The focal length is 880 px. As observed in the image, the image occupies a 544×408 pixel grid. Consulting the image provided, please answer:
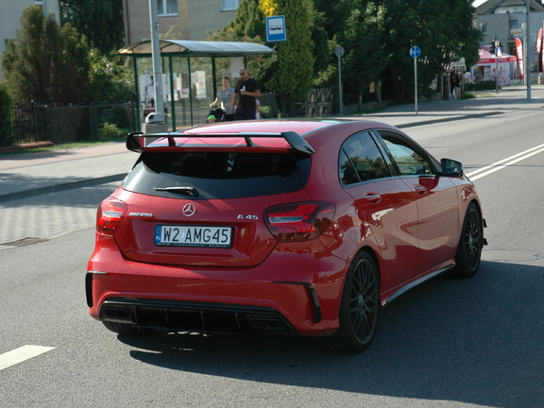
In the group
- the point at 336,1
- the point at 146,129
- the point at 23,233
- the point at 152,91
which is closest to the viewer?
the point at 23,233

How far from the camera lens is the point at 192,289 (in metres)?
5.04

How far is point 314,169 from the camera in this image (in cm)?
519

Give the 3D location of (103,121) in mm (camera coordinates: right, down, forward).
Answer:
(-5521, -2707, 28708)

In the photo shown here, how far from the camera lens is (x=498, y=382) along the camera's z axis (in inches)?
185

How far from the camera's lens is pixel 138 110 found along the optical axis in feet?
92.0

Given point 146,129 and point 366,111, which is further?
point 366,111

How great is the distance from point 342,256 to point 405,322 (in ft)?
3.98

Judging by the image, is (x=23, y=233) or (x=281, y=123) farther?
(x=23, y=233)

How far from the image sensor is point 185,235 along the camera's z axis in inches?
202

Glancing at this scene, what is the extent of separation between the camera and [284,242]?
4.93 metres

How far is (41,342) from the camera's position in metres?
5.79

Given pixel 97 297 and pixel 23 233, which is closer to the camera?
pixel 97 297

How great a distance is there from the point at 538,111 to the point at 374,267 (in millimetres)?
35233

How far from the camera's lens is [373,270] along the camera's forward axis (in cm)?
550

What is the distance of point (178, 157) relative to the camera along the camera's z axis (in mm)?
5422

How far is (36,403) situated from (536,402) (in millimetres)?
2554

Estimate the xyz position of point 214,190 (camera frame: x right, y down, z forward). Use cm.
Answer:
(-34, -8, 515)

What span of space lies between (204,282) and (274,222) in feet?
1.74

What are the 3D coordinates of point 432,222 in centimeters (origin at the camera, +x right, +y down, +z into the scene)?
(119, 14, 652)

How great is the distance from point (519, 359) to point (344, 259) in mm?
1186

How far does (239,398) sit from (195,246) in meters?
0.97

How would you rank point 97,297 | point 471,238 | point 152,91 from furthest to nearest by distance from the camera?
1. point 152,91
2. point 471,238
3. point 97,297
